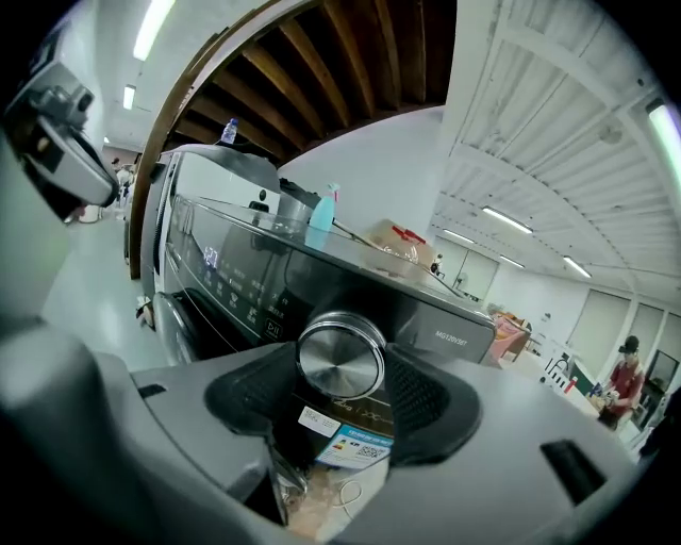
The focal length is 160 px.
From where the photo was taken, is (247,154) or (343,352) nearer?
(343,352)

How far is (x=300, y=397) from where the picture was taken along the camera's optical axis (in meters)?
0.129

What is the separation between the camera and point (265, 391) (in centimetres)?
6.2

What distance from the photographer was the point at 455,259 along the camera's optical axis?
5628 mm

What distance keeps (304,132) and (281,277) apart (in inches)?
77.48

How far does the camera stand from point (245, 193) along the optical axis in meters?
0.569

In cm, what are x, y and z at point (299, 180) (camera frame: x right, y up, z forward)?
(-48.4, 101.0, 169.0)

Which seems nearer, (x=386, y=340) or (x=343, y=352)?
(x=343, y=352)

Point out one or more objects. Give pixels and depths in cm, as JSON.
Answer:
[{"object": "round metal dial", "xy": [341, 357], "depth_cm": 9.1}]

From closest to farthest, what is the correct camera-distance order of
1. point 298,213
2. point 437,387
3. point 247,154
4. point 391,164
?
point 437,387 < point 247,154 < point 298,213 < point 391,164

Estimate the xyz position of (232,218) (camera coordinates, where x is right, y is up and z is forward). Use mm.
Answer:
(-97, 44, 124)

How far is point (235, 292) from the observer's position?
13.8cm

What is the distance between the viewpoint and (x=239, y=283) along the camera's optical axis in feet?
0.446

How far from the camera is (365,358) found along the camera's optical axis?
8.7 centimetres

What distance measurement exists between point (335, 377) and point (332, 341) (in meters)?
0.027

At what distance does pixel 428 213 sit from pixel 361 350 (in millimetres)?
2152

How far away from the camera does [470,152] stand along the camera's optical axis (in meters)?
1.530

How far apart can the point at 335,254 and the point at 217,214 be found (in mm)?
122
